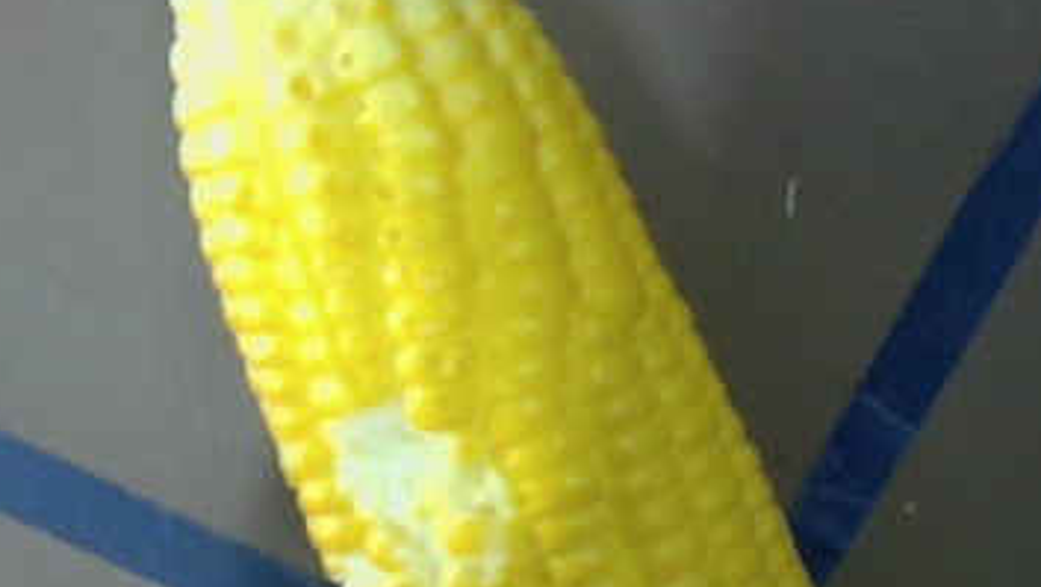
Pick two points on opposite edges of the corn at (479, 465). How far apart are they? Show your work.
Physical size: about 4.8 cm
Edges: (312, 535), (715, 368)
Size in pixels = sqrt((715 - 312)^2 + (535 - 368)^2) = 436 px
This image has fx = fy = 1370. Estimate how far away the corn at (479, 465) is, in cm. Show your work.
Distance from the camera = focal length * physical size / size in pixels = 1370 * 4.8 / 436 = 15.1 cm
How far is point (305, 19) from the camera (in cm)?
14.0
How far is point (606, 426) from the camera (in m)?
0.146
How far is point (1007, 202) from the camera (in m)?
0.179
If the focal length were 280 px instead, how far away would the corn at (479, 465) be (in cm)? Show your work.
Distance from the camera = focal length * physical size / size in pixels = 280 * 4.8 / 436 = 3.1 cm
